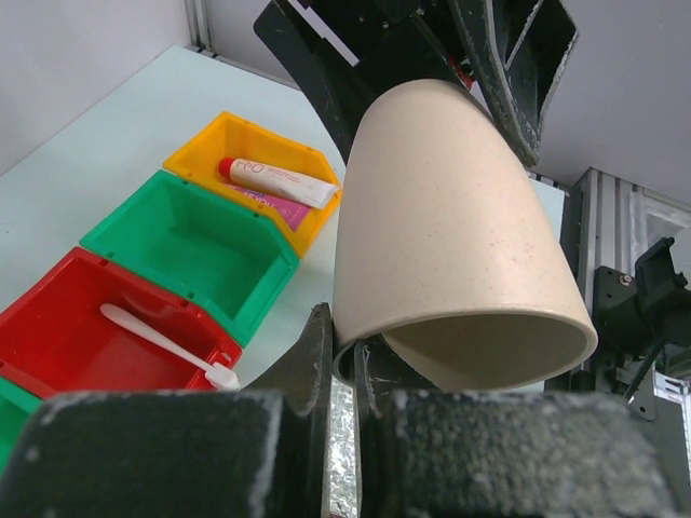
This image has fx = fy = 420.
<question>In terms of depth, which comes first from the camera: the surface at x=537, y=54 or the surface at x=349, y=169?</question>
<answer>the surface at x=349, y=169</answer>
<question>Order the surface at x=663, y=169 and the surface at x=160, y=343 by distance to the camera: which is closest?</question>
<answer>the surface at x=160, y=343</answer>
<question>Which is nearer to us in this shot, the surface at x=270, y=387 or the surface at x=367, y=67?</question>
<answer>the surface at x=270, y=387</answer>
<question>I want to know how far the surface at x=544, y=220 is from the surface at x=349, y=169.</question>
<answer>3 in</answer>
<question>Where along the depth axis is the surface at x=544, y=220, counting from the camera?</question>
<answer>5 in</answer>
